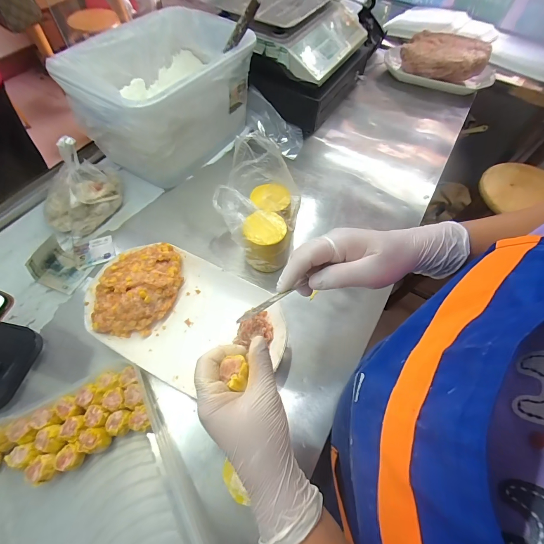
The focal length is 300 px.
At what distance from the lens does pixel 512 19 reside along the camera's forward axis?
1073mm

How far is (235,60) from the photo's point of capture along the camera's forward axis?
0.594 m

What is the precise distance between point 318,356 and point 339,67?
2.488ft

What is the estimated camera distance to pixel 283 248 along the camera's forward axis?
0.519 meters

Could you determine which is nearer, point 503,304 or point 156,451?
point 503,304

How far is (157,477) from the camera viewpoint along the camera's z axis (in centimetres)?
38.2

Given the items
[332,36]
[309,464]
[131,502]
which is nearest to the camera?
[131,502]

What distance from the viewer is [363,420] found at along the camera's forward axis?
0.228m

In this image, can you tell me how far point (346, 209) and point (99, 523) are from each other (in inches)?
25.39

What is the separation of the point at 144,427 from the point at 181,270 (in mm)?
247

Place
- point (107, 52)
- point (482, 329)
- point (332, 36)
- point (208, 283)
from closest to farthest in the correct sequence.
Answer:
point (482, 329) < point (208, 283) < point (107, 52) < point (332, 36)

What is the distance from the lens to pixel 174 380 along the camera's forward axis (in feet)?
1.382

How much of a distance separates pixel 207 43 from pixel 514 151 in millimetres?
1581

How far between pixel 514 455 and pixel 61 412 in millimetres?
473

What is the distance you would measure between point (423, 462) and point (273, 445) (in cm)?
11.0

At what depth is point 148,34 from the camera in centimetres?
64.7

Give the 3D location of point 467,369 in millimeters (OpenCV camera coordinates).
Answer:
(101, 50, 152)

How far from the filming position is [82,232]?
22.49 inches

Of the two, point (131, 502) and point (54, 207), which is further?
point (54, 207)

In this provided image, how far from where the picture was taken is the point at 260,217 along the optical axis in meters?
0.508

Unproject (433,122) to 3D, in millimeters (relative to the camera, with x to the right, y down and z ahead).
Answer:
(505, -469, 929)

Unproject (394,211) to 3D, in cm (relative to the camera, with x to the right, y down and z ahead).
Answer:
(27.0, -13.2, 65.3)

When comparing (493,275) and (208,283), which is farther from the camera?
(208,283)
